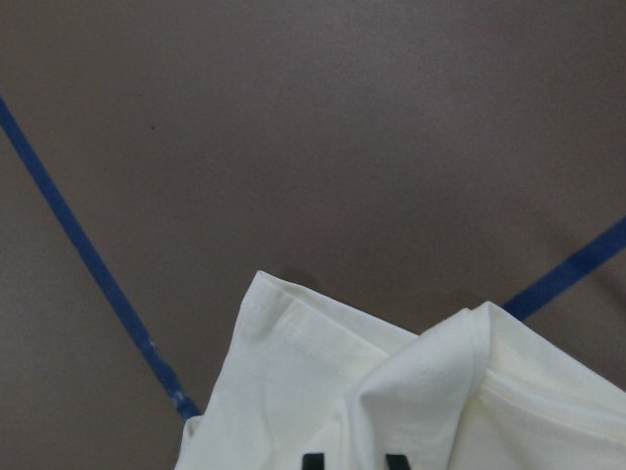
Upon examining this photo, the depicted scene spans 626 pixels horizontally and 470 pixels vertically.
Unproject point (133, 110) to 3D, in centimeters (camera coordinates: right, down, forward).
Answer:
(-10.6, -7.4, 27.1)

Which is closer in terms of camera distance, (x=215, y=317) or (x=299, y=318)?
(x=299, y=318)

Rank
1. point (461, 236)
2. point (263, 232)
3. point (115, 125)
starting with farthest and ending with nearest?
1. point (115, 125)
2. point (263, 232)
3. point (461, 236)

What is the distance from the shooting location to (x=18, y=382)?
278mm

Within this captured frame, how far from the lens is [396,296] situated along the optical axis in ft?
0.716

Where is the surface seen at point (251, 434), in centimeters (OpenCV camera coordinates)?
(-2.9, 9.5, 21.8)

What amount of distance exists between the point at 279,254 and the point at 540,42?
16.2cm

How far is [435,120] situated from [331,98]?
55 millimetres

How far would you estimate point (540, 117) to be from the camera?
0.210 metres

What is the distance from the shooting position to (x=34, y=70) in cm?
29.4

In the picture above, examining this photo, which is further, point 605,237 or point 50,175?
point 50,175

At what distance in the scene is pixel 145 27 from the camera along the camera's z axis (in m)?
0.274

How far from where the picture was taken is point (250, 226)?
24.5cm

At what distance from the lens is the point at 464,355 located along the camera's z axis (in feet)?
0.597

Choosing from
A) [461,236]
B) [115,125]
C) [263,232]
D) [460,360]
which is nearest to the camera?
[460,360]

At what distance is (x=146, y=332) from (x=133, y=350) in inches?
0.53

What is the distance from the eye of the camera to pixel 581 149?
0.204 m

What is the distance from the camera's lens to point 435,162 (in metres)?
0.221

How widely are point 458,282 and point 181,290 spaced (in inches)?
5.76

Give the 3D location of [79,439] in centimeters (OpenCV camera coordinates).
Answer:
(-13.3, 11.7, 26.2)

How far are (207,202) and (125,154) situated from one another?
62 millimetres

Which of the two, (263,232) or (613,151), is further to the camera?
(263,232)

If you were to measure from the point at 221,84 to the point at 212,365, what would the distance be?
0.507ft
